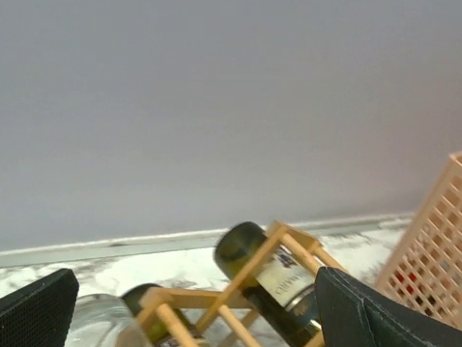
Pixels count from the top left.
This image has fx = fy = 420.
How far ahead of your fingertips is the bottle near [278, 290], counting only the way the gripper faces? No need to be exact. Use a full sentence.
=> Along the tool axis, the bottle near [278, 290] sits beyond the tool tip by 0.16 metres.
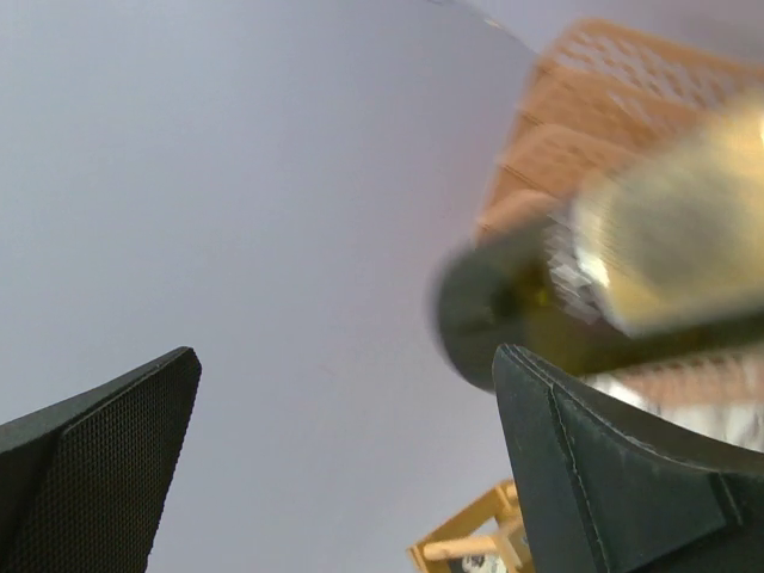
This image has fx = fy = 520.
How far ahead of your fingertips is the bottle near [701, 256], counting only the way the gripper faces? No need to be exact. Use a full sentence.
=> Along the tool axis, the bottle near [701, 256] sits beyond the tool tip by 0.02 metres.
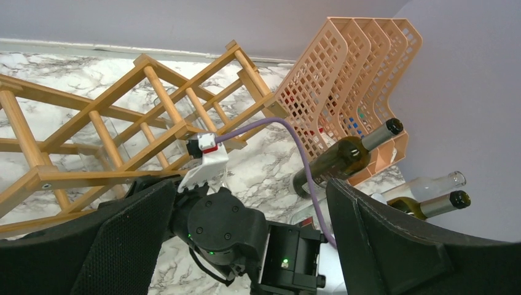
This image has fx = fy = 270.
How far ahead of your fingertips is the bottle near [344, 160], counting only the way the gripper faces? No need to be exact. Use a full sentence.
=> Along the tool axis, the bottle near [344, 160] sits beyond the tool tip by 0.23 metres.
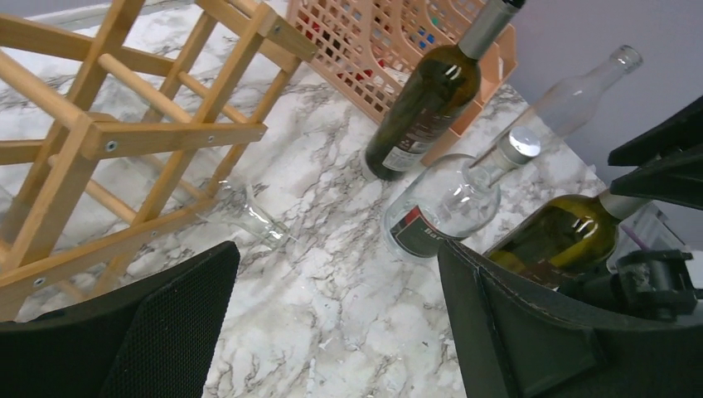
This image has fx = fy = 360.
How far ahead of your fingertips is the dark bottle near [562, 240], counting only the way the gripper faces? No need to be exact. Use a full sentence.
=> Along the tool axis, the dark bottle near [562, 240] sits beyond the tool tip by 0.11 metres.
